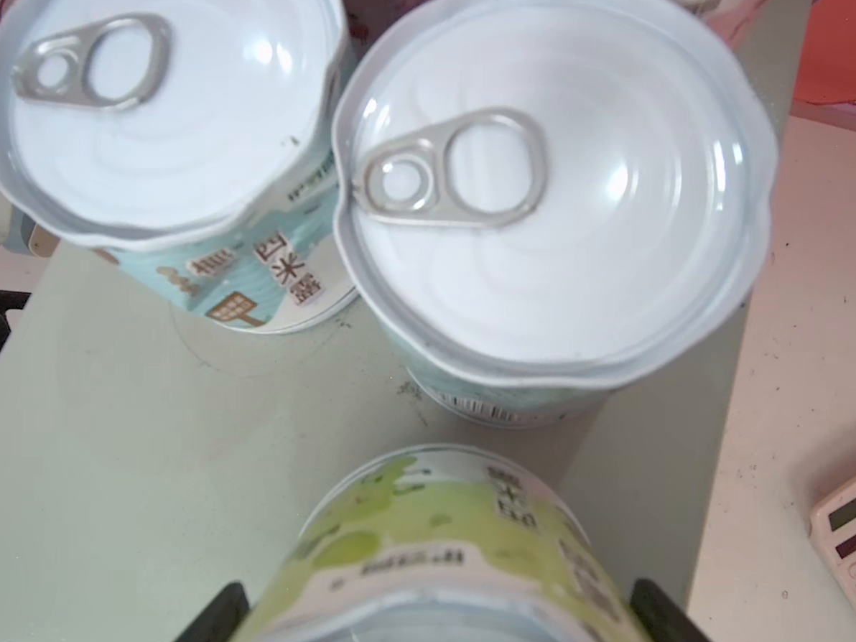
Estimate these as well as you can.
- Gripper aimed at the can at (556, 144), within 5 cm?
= No
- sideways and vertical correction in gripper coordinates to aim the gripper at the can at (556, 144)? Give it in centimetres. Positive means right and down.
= 2.4, -7.7
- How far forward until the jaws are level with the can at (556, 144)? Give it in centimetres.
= 2.9
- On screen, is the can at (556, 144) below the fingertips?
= No
